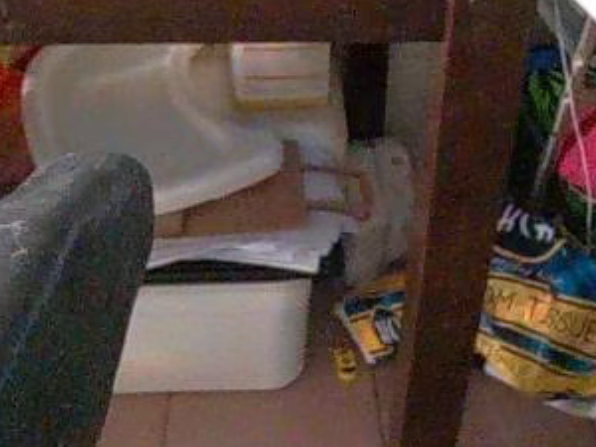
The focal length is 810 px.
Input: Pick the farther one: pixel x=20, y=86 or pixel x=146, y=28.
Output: Pixel x=20, y=86
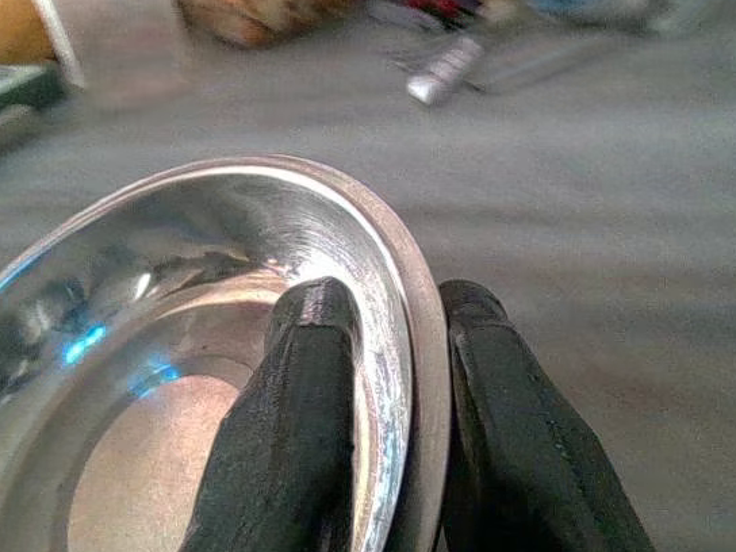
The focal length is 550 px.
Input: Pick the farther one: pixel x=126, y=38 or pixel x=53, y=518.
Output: Pixel x=126, y=38
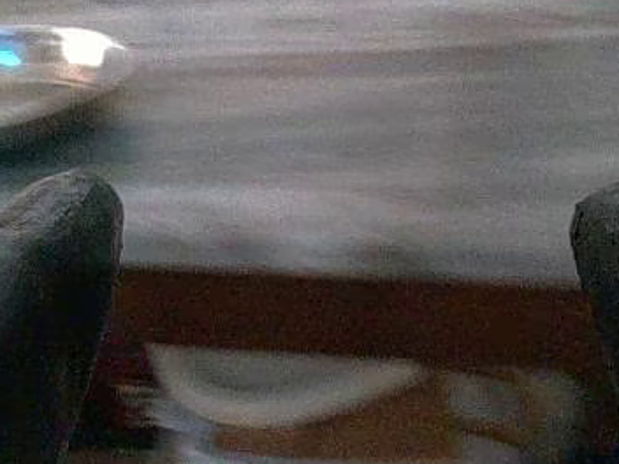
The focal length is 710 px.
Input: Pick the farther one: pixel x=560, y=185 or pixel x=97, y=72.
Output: Pixel x=97, y=72
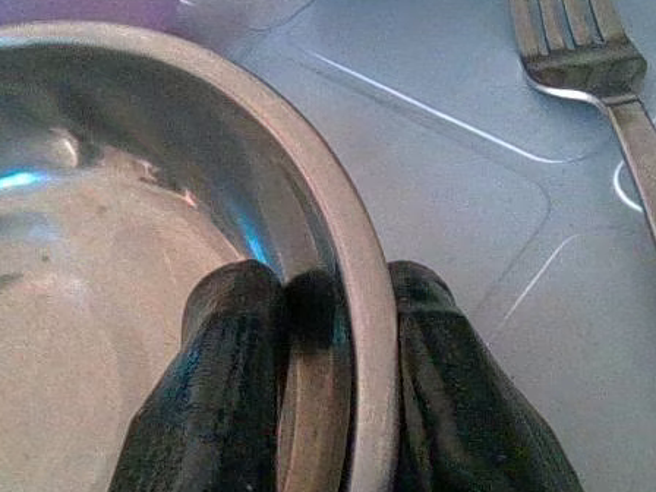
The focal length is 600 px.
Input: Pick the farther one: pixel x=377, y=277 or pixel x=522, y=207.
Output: Pixel x=522, y=207
